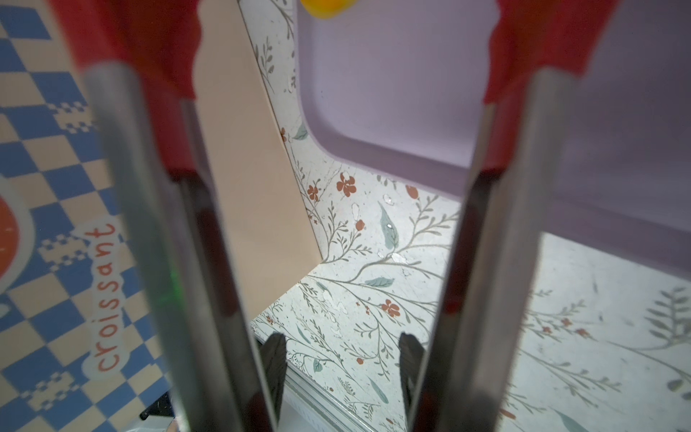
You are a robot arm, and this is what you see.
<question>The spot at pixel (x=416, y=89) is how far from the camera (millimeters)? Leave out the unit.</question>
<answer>116</answer>
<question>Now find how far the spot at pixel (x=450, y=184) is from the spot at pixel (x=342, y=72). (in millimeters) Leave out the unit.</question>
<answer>83</answer>
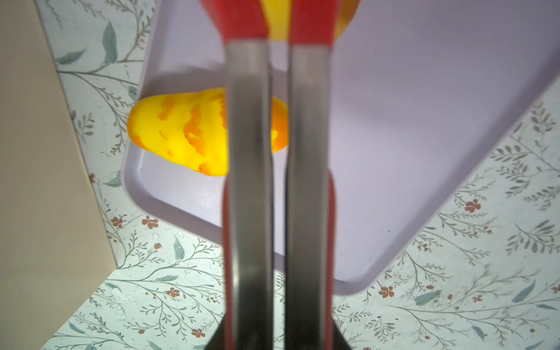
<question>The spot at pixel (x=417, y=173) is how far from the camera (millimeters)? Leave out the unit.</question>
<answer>179</answer>
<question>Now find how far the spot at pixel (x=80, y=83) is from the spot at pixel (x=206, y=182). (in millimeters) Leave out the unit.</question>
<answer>125</answer>
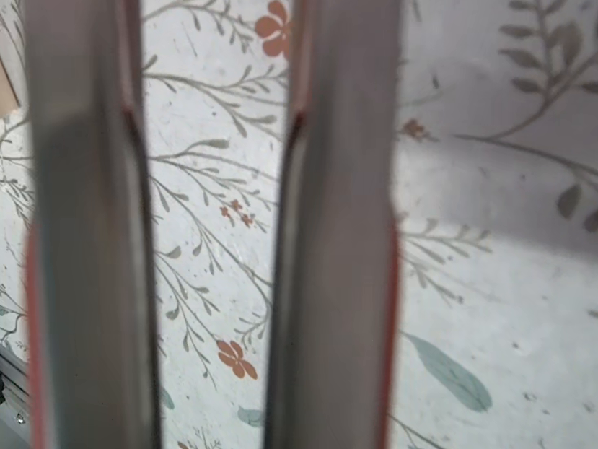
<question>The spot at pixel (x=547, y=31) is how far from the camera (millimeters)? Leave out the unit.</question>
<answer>92</answer>
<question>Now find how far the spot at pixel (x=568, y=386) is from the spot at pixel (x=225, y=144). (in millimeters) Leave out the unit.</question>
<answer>100</answer>
